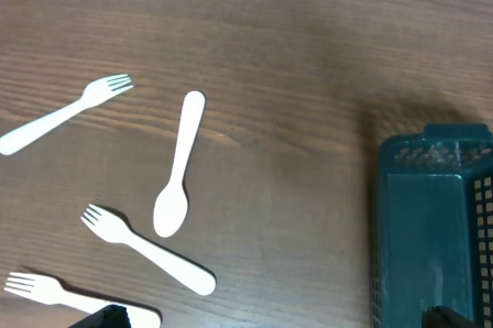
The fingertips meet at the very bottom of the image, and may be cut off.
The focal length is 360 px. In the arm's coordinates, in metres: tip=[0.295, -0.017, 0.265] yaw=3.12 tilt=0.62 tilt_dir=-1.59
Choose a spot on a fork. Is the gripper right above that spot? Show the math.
Fork: at (110, 86)
Going straight down, the gripper lands at: (268, 274)
Gap right in the image ≈ -0.178 m
Gap up in the image ≈ 0.203 m
Image right, in the arm's axes = (cos(yaw), sin(yaw)) = (cos(3.12), sin(3.12)) = (-1.000, 0.022)
Image up, in the arm's axes = (-sin(yaw), cos(yaw)) = (-0.022, -1.000)
Move = gap right × image right + gap up × image up = -0.178 × (-1.000, 0.022) + 0.203 × (-0.022, -1.000) = (0.174, -0.207) m
Goal = tip + move = (0.295, -0.017) + (0.174, -0.207) = (0.469, -0.224) m
Length of the move = √(0.174² + (-0.207)²) = 0.270 m
Lined up (within 0.02 m)? 0.270 ≥ 0.02, so no
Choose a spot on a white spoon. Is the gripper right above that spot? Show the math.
White spoon: at (172, 201)
Going straight down, the gripper lands at: (268, 274)
Gap right in the image ≈ -0.103 m
Gap up in the image ≈ 0.074 m
Image right, in the arm's axes = (cos(yaw), sin(yaw)) = (cos(3.12), sin(3.12)) = (-1.000, 0.022)
Image up, in the arm's axes = (-sin(yaw), cos(yaw)) = (-0.022, -1.000)
Move = gap right × image right + gap up × image up = -0.103 × (-1.000, 0.022) + 0.074 × (-0.022, -1.000) = (0.101, -0.076) m
Goal = tip + move = (0.295, -0.017) + (0.101, -0.076) = (0.396, -0.093) m
Length of the move = √(0.101² + (-0.076)²) = 0.126 m
Lined up (within 0.02 m)? 0.126 ≥ 0.02, so no
